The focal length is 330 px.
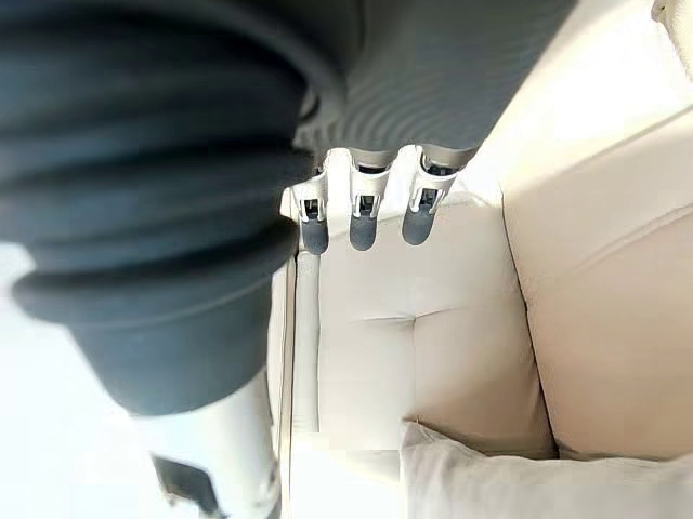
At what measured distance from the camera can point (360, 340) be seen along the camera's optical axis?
609mm

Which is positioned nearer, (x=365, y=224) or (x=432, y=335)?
(x=365, y=224)

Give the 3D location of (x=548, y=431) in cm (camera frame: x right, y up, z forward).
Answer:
(28.2, -21.4, 43.6)

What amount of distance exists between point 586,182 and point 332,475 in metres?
0.57

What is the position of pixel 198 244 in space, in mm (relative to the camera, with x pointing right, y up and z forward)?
(-22, 4, 53)

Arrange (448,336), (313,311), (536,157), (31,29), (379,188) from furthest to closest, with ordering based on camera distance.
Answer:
(313,311)
(448,336)
(536,157)
(379,188)
(31,29)

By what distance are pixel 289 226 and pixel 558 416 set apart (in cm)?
48.5

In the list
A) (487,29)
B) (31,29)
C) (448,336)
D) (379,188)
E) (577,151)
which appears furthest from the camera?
(448,336)

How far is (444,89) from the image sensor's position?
65 mm

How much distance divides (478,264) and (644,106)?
0.989 feet

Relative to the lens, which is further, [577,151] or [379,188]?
[577,151]

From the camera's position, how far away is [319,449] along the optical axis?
60.3cm

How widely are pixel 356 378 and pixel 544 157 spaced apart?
0.44 metres

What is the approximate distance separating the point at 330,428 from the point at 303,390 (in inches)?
3.54

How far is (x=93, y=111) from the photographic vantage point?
0.122 feet

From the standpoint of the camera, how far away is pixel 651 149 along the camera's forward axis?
0.27m

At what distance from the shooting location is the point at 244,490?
7.5 cm

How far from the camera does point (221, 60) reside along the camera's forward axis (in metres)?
0.04

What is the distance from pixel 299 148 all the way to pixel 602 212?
382 mm

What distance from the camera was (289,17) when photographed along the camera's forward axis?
39mm

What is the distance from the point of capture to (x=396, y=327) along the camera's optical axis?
0.58 metres

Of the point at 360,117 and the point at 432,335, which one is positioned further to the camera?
the point at 432,335

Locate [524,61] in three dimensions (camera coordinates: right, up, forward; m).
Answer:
(0.036, 0.041, 0.064)
